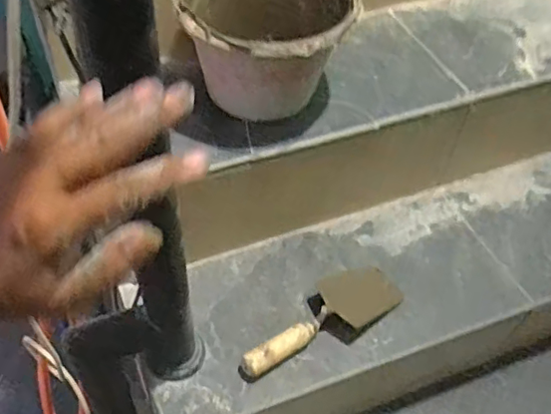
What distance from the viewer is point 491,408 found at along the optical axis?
3.534 feet

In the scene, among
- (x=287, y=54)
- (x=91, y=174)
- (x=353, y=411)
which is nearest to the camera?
(x=91, y=174)

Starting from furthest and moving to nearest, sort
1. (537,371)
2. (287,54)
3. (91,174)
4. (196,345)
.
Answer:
(537,371) > (196,345) > (287,54) > (91,174)

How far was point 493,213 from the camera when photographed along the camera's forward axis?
110.2 cm

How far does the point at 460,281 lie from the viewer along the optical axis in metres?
0.994

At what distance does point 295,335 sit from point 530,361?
1.859 feet

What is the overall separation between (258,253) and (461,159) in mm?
445

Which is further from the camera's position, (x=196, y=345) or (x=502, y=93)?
(x=502, y=93)

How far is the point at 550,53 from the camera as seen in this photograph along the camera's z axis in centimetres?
108.3

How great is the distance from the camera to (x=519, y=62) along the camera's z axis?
1048 mm

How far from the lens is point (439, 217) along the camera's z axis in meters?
1.080

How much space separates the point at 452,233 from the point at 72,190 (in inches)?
34.22

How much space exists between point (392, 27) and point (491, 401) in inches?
28.18

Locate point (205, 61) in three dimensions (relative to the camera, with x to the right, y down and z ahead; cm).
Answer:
(-10.3, -21.1, 83.6)

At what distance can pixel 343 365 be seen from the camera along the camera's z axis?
33.74 inches

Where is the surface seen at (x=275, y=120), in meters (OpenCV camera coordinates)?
(-0.002, -0.132, 0.885)

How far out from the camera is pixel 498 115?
3.548 ft

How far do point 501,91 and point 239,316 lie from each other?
57.3cm

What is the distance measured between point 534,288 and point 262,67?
58.9 cm

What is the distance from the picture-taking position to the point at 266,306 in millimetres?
898

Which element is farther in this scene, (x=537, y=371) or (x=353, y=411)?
(x=537, y=371)

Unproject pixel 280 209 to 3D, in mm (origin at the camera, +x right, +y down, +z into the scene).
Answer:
(8, 6, 1041)
